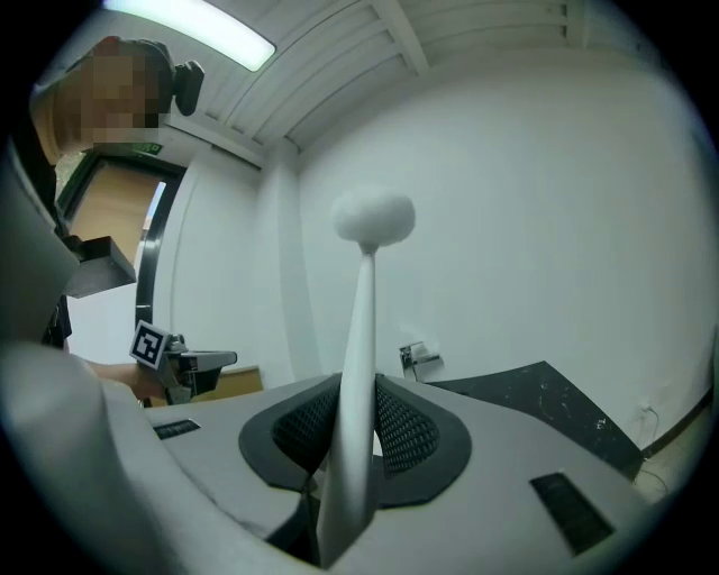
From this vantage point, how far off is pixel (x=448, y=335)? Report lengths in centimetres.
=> That's 71.2cm.
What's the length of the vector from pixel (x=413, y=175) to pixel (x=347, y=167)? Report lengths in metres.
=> Straight line: 0.549m.
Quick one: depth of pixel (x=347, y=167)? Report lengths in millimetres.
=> Pixel (x=347, y=167) sits about 1131mm away.
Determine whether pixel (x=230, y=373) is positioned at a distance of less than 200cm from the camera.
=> yep
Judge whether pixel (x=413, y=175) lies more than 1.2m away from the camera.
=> nope
